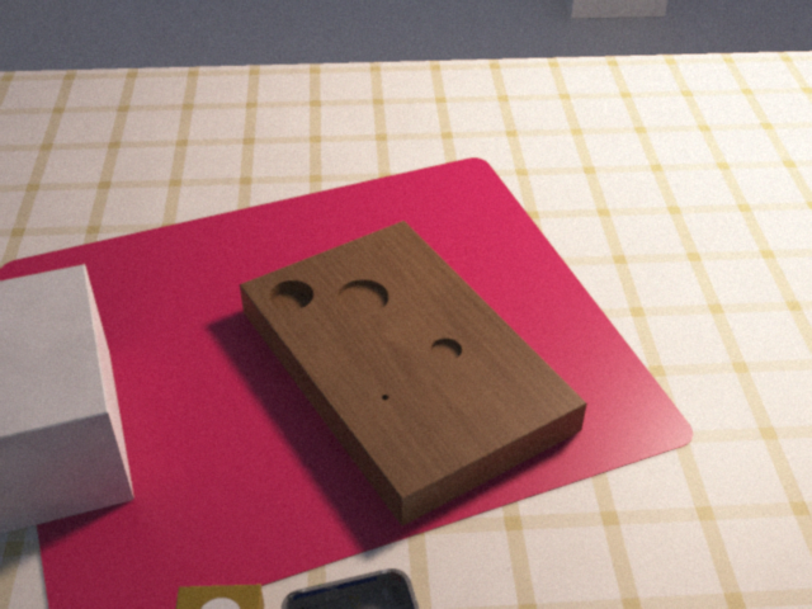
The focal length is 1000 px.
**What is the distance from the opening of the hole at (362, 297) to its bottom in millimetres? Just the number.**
5

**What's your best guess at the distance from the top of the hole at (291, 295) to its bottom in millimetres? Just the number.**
10

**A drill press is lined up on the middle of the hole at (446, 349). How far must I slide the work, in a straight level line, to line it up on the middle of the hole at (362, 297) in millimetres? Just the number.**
72

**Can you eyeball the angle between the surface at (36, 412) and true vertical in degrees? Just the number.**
90

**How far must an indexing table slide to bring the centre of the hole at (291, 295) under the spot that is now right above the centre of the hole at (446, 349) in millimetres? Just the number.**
113

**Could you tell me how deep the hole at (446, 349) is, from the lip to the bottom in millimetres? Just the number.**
5

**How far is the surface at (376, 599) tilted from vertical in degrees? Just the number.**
90

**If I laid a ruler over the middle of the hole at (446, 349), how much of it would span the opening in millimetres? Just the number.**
20

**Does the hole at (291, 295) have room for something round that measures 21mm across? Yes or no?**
Yes

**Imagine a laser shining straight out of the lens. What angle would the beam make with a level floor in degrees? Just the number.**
43

